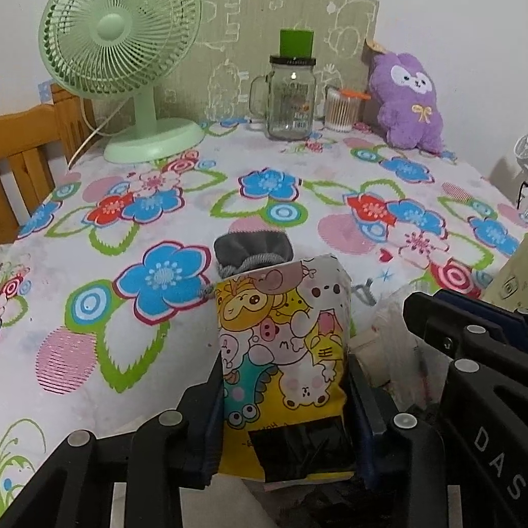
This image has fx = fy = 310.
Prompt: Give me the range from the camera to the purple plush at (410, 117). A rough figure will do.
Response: 18 in.

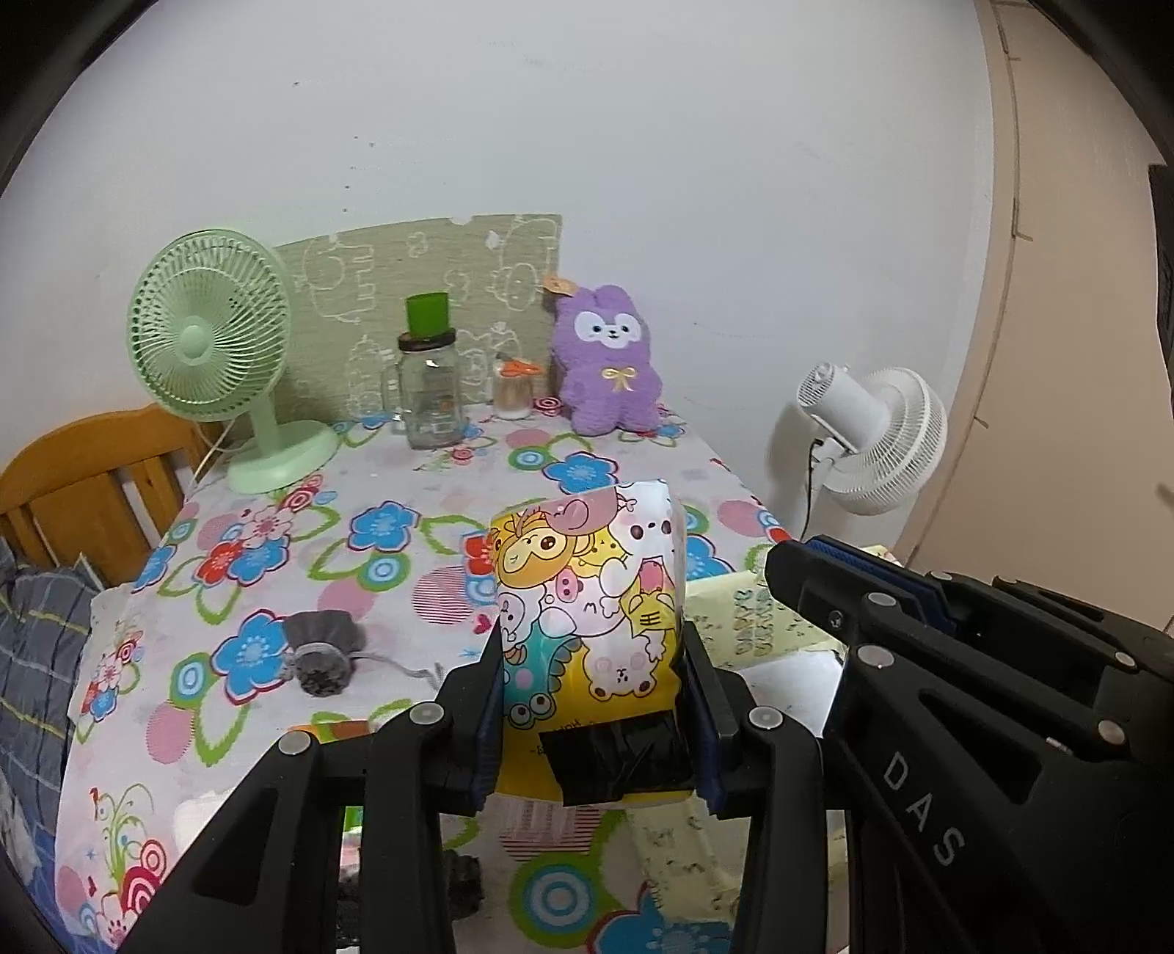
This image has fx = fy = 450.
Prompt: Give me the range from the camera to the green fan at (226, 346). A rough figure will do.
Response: 12 in.

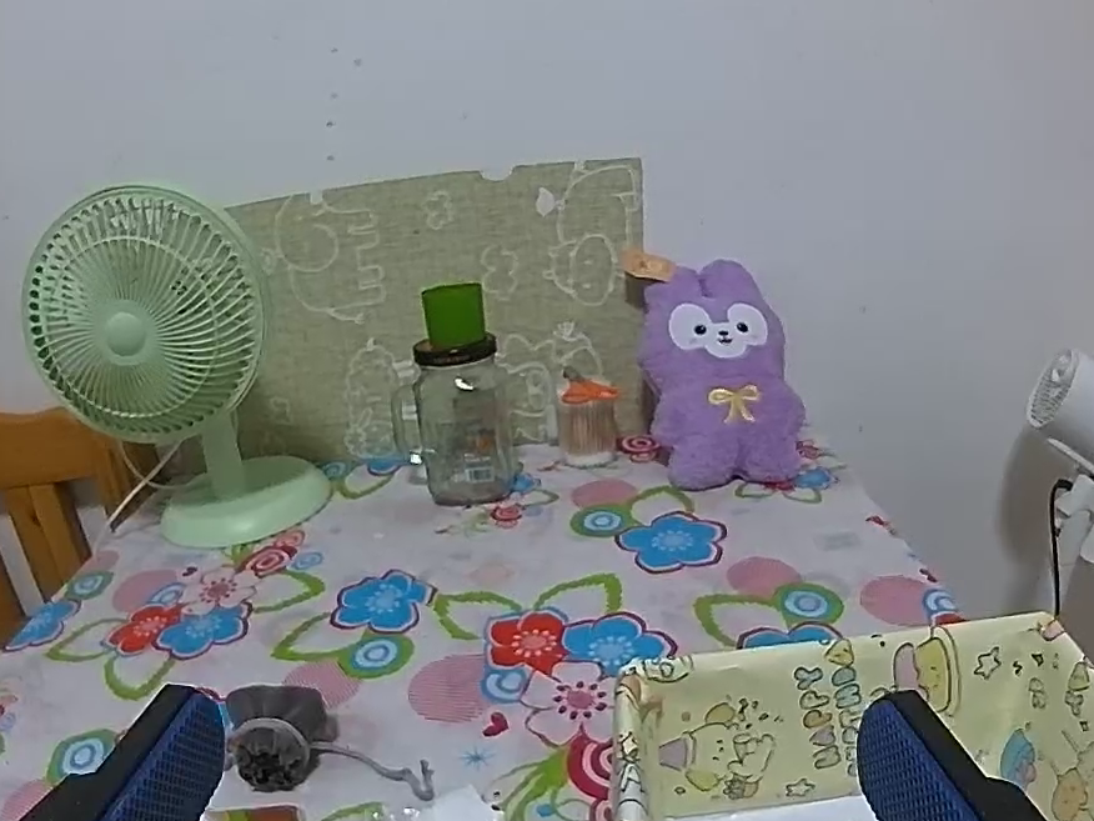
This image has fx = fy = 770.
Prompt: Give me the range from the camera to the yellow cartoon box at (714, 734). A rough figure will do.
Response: 12 in.

